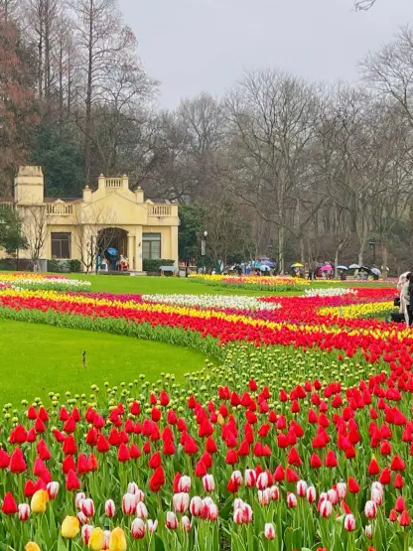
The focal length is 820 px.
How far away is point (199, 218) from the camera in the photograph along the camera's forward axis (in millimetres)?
54846

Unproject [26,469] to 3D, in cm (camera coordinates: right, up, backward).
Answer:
(-96, -103, -434)

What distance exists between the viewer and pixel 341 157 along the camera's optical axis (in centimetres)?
5617

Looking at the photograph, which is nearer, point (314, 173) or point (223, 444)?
point (223, 444)

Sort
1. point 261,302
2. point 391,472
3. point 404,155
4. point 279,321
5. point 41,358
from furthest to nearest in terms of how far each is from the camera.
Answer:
1. point 404,155
2. point 261,302
3. point 279,321
4. point 41,358
5. point 391,472

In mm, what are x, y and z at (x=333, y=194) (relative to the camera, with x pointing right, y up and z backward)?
(8555, 5499, -55345)

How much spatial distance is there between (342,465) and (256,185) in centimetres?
5254

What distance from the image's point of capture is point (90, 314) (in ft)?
51.2

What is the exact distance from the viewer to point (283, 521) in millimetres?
3661

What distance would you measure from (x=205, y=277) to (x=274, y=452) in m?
34.5

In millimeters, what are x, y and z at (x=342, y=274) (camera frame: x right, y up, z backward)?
(8910, 63, -53762)

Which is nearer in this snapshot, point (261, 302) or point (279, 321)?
point (279, 321)

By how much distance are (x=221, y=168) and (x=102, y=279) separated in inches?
1031

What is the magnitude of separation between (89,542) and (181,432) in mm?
2071

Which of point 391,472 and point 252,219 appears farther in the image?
point 252,219

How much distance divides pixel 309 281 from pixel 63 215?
1868 centimetres

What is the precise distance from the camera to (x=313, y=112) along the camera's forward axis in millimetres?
53414

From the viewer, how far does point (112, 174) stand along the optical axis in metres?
57.6

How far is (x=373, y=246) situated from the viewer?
6295cm

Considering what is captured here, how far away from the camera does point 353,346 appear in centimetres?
923

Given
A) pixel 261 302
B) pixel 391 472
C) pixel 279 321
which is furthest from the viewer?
pixel 261 302

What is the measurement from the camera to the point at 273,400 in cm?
676

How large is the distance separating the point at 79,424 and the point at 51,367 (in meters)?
4.67
